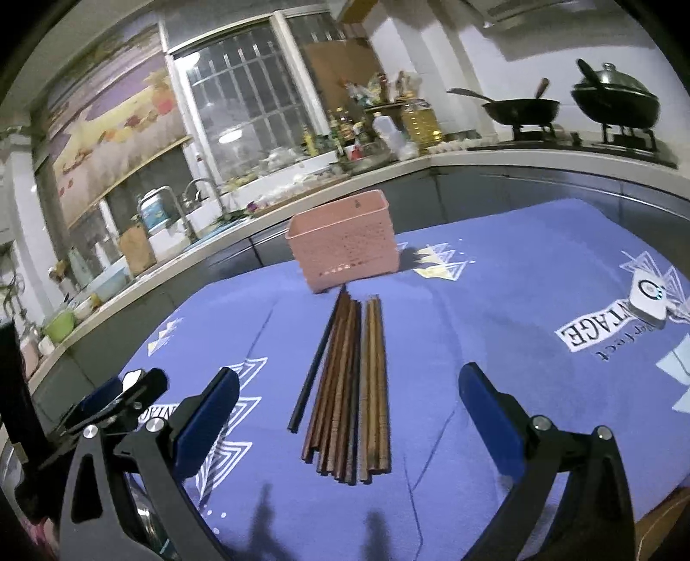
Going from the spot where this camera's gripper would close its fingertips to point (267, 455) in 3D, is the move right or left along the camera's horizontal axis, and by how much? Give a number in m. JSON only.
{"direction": "left", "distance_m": 0.077}

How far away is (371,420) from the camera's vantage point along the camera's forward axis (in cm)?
21.1

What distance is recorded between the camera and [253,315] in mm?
446

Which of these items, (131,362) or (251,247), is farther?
(251,247)

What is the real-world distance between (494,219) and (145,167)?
5.562ft

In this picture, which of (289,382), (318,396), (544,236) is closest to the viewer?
(318,396)

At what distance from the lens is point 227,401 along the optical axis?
0.320 ft

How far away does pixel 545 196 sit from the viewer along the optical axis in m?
0.52

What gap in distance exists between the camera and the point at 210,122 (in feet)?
3.95

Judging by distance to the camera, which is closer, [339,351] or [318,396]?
[318,396]

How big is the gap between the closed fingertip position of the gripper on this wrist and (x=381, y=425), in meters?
0.11

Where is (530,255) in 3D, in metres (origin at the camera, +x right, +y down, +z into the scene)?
(0.275, -0.059, 0.326)

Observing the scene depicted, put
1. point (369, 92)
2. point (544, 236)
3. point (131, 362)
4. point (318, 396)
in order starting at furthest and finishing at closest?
point (369, 92), point (131, 362), point (544, 236), point (318, 396)

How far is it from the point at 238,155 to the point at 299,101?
0.53 metres

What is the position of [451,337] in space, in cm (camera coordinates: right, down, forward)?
(10.9, 4.5, 26.0)

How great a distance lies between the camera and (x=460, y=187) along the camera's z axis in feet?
2.82

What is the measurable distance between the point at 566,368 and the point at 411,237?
1.390 feet

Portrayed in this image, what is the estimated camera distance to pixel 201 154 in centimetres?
117.4

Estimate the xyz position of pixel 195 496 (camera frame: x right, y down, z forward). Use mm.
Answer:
(-153, 202, 176)

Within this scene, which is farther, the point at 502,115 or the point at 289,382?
the point at 502,115

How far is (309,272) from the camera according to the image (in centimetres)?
42.5

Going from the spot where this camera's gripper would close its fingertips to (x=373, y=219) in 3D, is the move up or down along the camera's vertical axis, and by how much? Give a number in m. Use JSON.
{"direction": "up", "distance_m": 0.148}

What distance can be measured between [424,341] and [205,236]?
112.1 centimetres

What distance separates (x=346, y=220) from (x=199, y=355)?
12.85 inches

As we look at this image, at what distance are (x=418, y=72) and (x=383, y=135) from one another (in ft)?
1.47

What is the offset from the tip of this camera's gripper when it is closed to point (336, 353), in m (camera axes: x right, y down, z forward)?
(-0.013, 0.030, 0.169)

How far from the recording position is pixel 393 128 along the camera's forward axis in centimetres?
111.3
